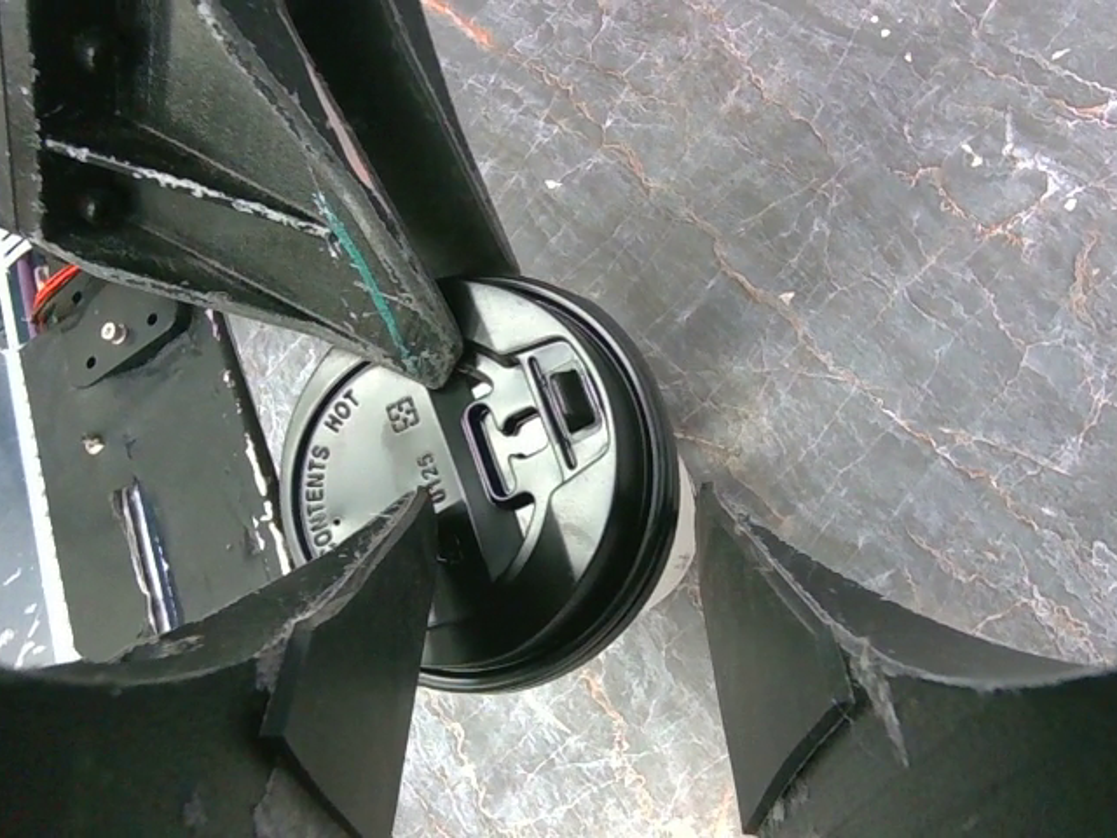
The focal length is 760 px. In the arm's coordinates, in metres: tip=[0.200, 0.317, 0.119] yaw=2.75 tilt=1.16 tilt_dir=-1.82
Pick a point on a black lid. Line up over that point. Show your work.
Black lid: pixel (533, 444)
Going straight down, the gripper lands at: (566, 506)
Offset right in the picture ≈ -0.005 m
Offset up in the picture ≈ 0.011 m
Picture right, in the arm's axes = (cos(yaw), sin(yaw)) = (cos(2.75), sin(2.75)) = (-0.924, 0.382)
Picture up, in the arm's axes = (-sin(yaw), cos(yaw)) = (-0.382, -0.924)
Move = offset right * picture right + offset up * picture up = -0.005 * (-0.924, 0.382) + 0.011 * (-0.382, -0.924) = (0.000, -0.012) m
Target = tip + move = (0.200, 0.317) + (0.000, -0.012) = (0.200, 0.305) m
Distance to move = sqrt(0.000^2 + (-0.012)^2) = 0.012 m
Lined up before moving (within 0.02 m)? 0.012 < 0.02, so yes
